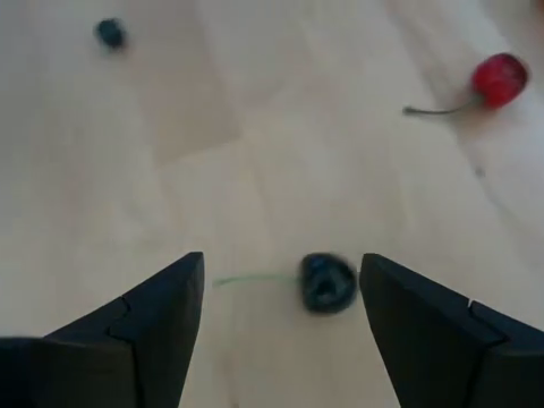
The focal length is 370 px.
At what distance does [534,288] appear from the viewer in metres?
0.157

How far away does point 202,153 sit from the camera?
7.08 inches

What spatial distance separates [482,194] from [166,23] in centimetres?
18.6

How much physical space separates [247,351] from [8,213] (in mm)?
135

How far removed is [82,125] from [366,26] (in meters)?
0.159

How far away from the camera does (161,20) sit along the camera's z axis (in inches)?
8.05

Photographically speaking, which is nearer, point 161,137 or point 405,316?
point 405,316

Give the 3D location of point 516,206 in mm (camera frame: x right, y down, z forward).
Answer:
(108, 1, 167)

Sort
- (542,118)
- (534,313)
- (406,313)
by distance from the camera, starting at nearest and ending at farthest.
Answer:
(406,313), (534,313), (542,118)

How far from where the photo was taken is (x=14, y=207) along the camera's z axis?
0.571 ft

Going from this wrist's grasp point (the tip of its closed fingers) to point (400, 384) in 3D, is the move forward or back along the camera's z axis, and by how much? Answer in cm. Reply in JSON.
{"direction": "back", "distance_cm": 2.4}

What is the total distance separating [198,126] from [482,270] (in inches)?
5.71

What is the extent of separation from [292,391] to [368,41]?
6.83 inches

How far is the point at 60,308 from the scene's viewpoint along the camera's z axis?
15.9cm

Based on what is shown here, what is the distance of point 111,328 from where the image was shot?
0.061 metres

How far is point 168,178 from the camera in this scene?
0.579 ft

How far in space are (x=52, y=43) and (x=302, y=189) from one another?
0.546 feet

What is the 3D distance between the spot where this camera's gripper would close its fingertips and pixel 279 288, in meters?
0.053

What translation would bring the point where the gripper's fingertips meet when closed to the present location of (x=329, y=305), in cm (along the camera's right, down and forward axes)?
(1.9, 2.0, 3.6)

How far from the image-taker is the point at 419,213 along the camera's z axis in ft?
0.550

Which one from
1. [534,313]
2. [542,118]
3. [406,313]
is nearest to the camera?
[406,313]

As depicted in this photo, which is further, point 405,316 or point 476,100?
point 476,100

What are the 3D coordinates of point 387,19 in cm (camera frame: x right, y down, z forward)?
(6.1, -9.8, 19.9)

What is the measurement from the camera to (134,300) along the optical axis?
0.072m

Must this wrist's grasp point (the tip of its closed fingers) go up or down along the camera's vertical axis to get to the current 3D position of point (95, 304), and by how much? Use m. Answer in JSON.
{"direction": "down", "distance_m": 0.025}

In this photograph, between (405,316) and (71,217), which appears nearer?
(405,316)

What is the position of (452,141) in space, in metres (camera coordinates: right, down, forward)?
(0.085, -0.030, 0.178)
